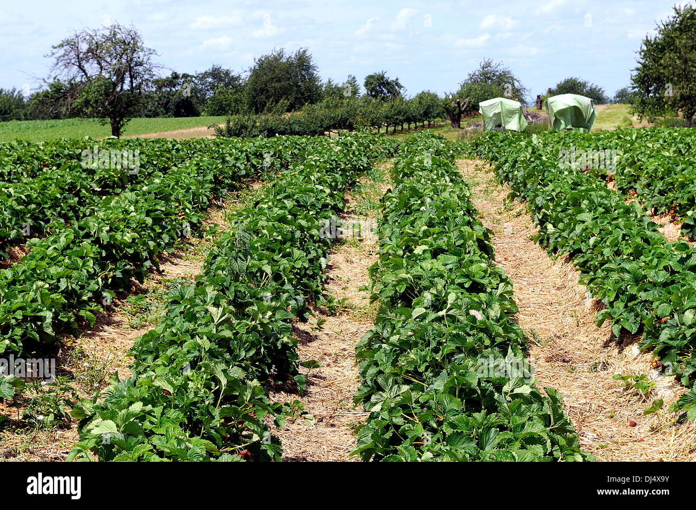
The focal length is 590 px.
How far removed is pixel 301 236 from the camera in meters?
7.68

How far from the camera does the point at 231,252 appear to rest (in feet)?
19.8

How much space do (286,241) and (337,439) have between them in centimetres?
312

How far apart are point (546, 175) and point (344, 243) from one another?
158 inches

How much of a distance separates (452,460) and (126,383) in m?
2.02

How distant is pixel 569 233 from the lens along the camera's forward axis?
25.8 ft

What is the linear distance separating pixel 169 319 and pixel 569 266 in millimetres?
5540

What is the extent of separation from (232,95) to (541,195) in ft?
158

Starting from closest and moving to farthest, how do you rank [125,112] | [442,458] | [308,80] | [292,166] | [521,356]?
[442,458]
[521,356]
[292,166]
[125,112]
[308,80]

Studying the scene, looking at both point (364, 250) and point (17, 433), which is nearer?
point (17, 433)

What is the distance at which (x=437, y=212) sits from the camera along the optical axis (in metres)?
7.25

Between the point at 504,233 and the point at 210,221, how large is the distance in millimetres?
5446

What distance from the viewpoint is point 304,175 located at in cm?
1143

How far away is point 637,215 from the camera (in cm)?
765

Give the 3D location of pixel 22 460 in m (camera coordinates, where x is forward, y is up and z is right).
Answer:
(3.90, -1.36, -2.16)

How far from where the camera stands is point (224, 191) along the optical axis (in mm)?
12758

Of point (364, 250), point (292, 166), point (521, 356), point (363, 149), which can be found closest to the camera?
point (521, 356)

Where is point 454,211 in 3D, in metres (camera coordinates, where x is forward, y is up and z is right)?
(7.62, 0.57, 1.38)

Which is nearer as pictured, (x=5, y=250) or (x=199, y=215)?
(x=5, y=250)

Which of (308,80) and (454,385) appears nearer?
(454,385)

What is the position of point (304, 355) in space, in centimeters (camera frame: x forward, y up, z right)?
(587, -100, -43)

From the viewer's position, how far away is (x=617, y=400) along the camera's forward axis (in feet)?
16.8

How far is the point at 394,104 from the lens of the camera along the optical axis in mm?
42250
